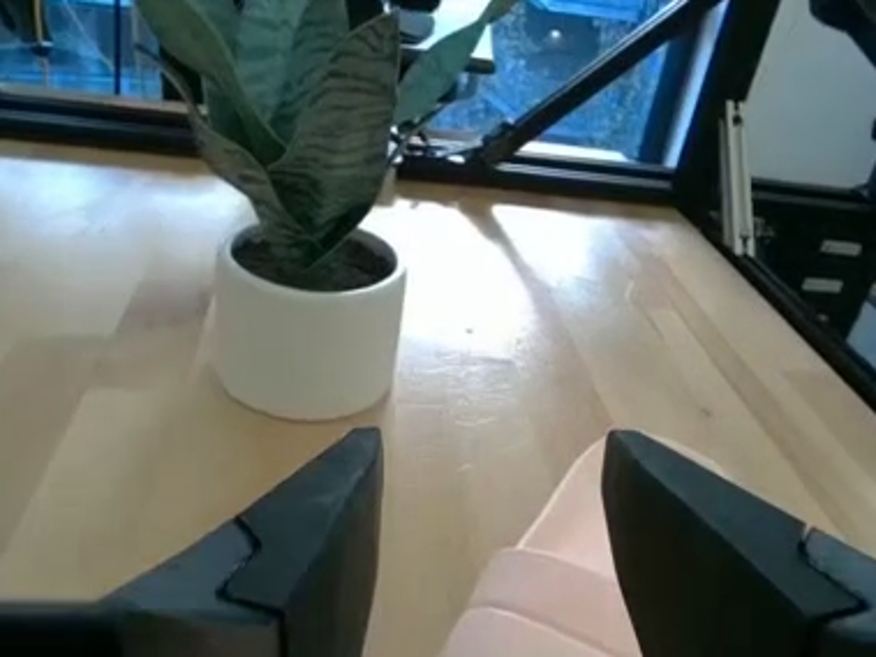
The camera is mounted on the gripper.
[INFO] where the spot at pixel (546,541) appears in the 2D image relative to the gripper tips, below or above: below
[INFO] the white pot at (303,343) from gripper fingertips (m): 0.264
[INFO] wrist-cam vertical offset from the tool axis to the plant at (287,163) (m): 0.014 up
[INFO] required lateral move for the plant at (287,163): left
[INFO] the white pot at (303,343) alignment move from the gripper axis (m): 0.070 left; 0.075 down
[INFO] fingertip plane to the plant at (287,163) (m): 0.224
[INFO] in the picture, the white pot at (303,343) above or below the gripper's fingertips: above
